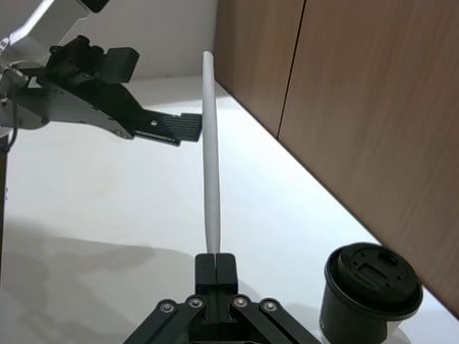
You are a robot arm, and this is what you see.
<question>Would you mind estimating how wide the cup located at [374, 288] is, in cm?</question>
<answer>11.2 cm</answer>
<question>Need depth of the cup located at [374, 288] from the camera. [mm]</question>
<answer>360 mm</answer>
